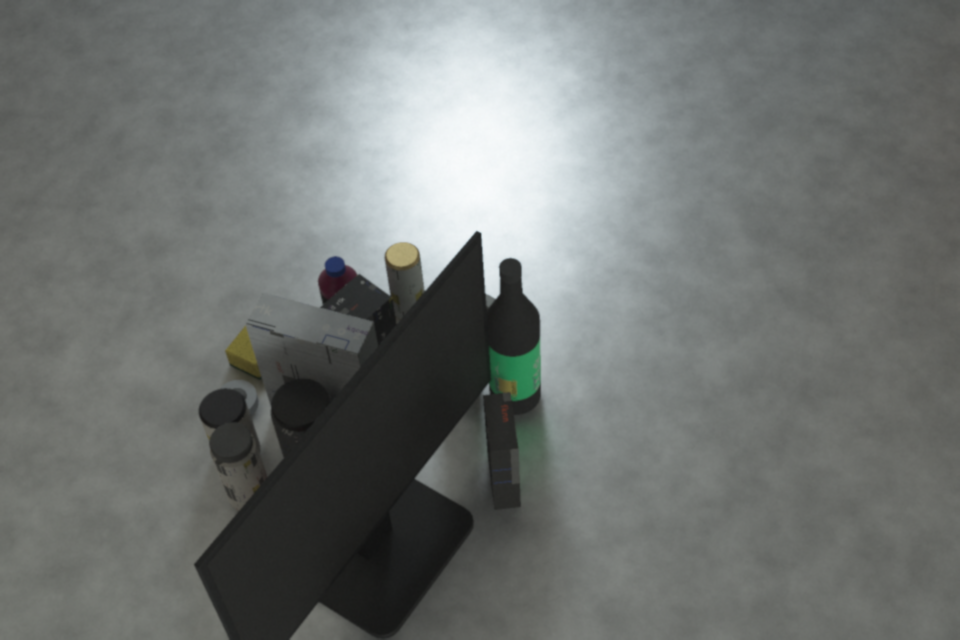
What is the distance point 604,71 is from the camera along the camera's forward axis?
240.9cm

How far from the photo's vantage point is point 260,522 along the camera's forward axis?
1.501 meters

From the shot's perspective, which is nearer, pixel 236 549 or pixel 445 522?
pixel 236 549

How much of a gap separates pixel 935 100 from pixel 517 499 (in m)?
1.046

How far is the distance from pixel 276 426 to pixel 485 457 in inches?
11.92

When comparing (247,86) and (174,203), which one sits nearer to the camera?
(174,203)

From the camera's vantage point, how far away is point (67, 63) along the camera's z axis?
8.132 ft

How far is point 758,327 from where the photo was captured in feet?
6.811

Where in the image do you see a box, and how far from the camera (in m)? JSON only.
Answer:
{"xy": [502, 450], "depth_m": 1.786}

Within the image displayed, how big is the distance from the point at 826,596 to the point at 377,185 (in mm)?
972

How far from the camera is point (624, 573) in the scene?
1850 mm

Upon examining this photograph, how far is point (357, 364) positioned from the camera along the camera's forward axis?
71.95 inches

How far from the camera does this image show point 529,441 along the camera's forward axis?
197.6 cm

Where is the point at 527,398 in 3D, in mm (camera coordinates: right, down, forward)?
(68, 112, 1975)

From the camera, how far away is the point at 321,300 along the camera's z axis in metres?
2.141

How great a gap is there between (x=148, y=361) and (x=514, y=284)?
2.071ft

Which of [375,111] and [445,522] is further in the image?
[375,111]

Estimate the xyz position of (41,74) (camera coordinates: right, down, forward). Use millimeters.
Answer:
(-784, -439, 2465)

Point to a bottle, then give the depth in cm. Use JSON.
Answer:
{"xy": [514, 341], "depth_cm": 185.3}
